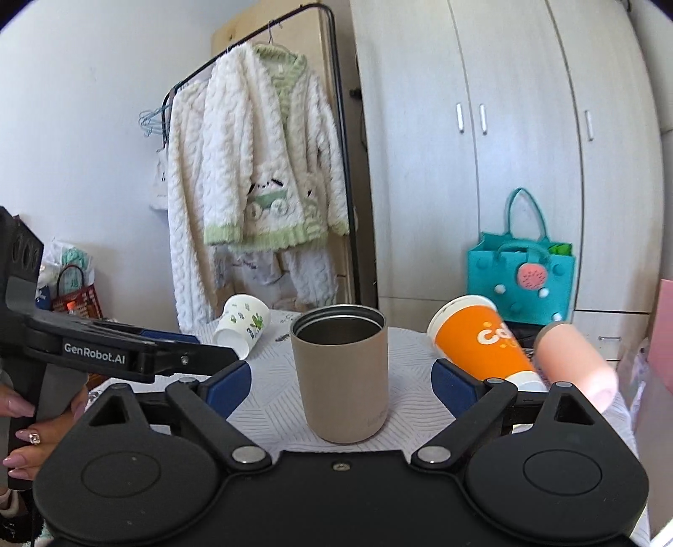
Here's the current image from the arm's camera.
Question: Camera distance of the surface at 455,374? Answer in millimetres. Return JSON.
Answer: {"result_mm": 107}

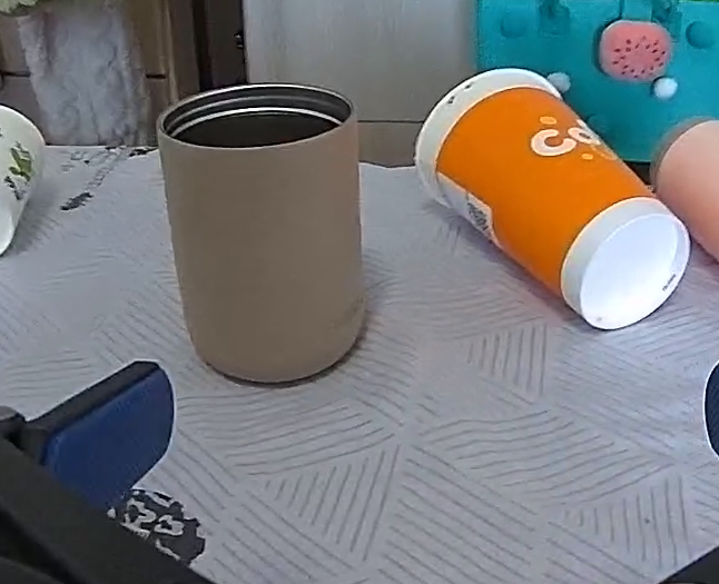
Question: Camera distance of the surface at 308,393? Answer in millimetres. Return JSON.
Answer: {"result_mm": 319}

